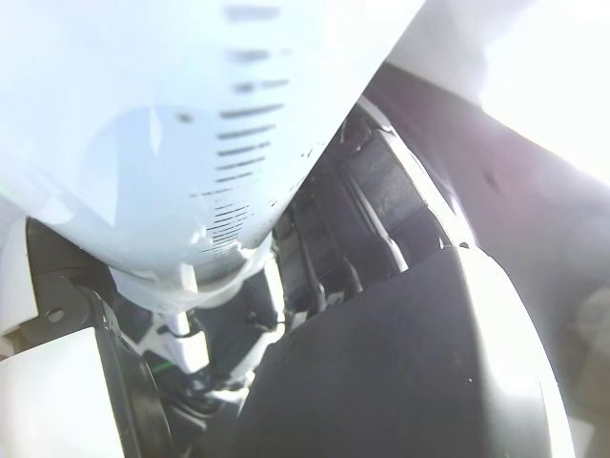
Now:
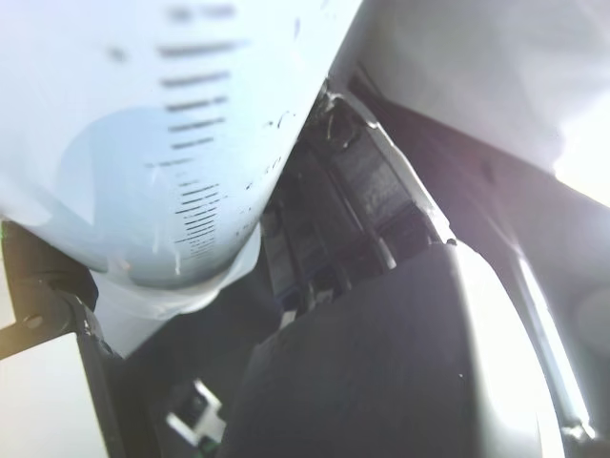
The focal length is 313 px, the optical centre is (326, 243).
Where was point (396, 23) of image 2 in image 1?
out of view
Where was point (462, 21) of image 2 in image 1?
out of view
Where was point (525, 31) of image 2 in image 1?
out of view
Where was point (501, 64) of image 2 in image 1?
out of view
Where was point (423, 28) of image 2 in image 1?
out of view
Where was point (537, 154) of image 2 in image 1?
[469, 86]
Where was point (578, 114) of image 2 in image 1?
[506, 38]
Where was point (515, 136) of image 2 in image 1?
[448, 68]
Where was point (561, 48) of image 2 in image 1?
out of view
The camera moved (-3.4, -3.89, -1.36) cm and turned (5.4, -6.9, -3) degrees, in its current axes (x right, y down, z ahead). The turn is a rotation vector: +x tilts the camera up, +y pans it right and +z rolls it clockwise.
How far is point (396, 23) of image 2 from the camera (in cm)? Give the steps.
In image 1: out of view, so can't triangulate
Depth ≈ 38.1 cm
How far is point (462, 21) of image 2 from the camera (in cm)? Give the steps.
In image 1: out of view, so can't triangulate
Depth ≈ 34.7 cm
